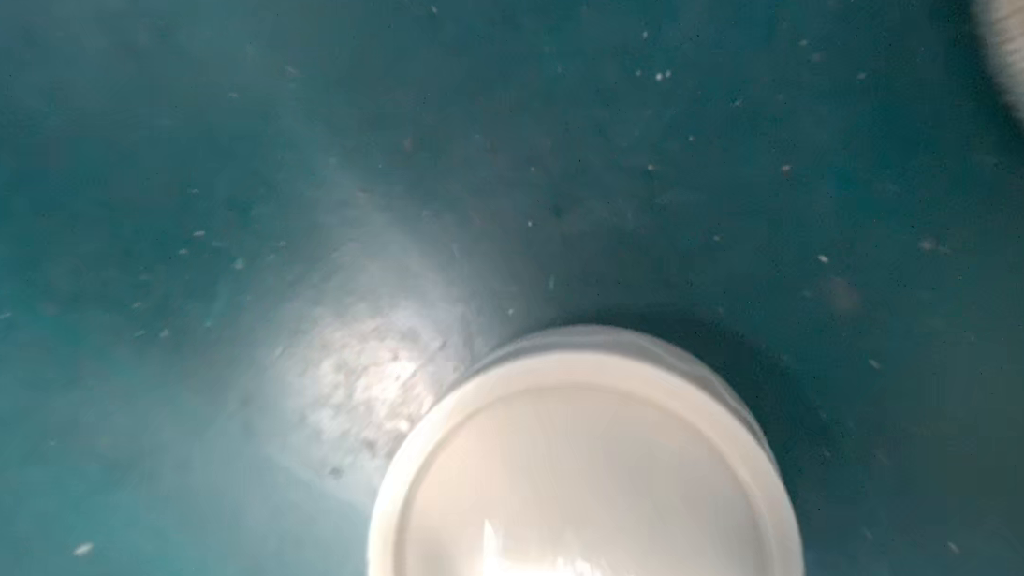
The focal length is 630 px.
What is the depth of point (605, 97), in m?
0.118
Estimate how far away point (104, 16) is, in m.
0.122
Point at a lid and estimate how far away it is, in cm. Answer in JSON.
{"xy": [584, 539], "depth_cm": 11.3}
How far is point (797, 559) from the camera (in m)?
0.110
